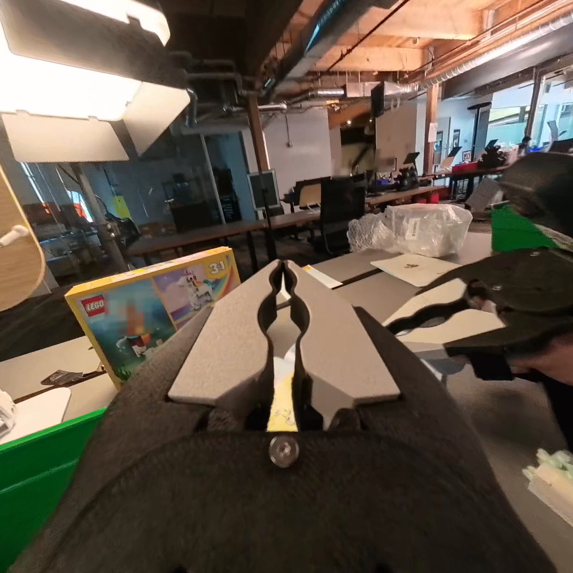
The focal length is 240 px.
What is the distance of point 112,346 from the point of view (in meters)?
0.285

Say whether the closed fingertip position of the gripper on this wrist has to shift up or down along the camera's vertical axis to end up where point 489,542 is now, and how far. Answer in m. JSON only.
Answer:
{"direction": "down", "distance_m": 0.057}

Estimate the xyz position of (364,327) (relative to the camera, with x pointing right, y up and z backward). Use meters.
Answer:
(0.028, -0.015, -0.086)

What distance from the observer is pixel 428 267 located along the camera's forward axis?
51.5 centimetres

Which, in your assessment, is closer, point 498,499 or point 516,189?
point 498,499

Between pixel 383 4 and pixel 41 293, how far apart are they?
238.67 inches

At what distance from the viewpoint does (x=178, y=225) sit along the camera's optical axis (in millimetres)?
2982

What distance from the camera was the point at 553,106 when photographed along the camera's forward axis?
452.5 cm

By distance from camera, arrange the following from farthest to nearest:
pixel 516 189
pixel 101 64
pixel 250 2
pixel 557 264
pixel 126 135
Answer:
pixel 250 2 > pixel 126 135 > pixel 101 64 > pixel 557 264 > pixel 516 189

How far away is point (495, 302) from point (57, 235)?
238.91 inches

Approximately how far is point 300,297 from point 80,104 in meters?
0.586

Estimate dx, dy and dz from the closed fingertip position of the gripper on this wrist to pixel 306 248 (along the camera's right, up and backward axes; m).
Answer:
(0.315, 0.604, -3.727)

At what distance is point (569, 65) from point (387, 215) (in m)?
6.989

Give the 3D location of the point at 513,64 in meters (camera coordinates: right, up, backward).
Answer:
(4.284, 4.183, -4.538)

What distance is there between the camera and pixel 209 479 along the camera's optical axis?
4.6cm

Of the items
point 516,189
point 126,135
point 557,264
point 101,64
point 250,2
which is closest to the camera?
point 516,189

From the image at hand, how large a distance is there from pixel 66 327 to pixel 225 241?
1.926 metres

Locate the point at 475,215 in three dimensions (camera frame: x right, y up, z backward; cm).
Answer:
(300.9, 112.8, -382.7)

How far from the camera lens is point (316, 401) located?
7.2cm

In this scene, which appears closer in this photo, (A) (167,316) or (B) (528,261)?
(B) (528,261)

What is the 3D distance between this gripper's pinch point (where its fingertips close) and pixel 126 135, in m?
0.614

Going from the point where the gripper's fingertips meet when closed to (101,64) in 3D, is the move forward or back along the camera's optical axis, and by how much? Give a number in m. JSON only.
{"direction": "forward", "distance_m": 0.115}

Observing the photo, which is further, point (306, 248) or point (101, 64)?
point (306, 248)

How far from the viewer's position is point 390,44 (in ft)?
15.961

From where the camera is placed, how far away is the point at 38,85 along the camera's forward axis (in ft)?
1.129

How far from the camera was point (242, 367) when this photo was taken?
0.072 m

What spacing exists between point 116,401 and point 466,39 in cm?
742.0
